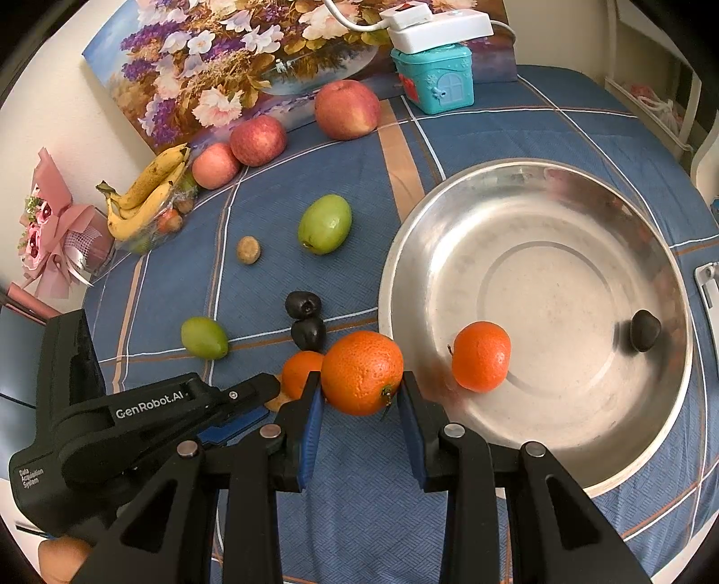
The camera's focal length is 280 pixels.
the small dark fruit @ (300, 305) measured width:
26 millimeters
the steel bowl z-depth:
167 millimeters
